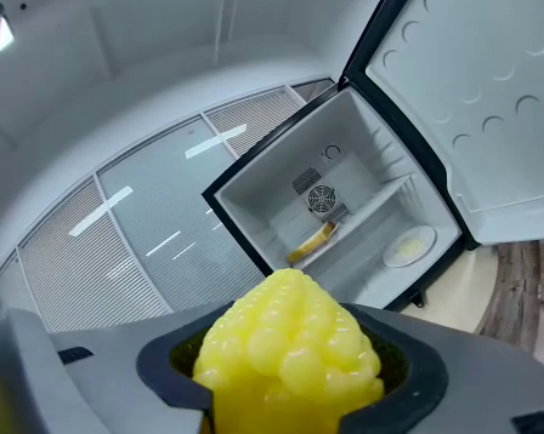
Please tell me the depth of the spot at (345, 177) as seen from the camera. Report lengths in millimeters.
510 millimeters
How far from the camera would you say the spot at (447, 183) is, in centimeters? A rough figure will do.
22 centimeters
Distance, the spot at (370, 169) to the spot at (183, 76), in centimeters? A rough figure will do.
221 centimeters
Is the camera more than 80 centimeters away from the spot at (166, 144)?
Yes
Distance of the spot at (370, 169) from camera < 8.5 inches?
No
